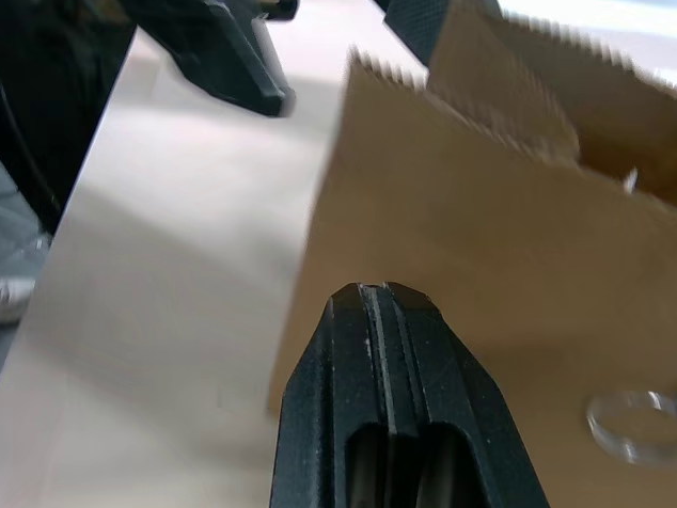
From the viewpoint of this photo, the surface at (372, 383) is 2.4 inches away.
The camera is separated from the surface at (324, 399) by 2.4 inches.
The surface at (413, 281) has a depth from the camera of 3.5 inches.
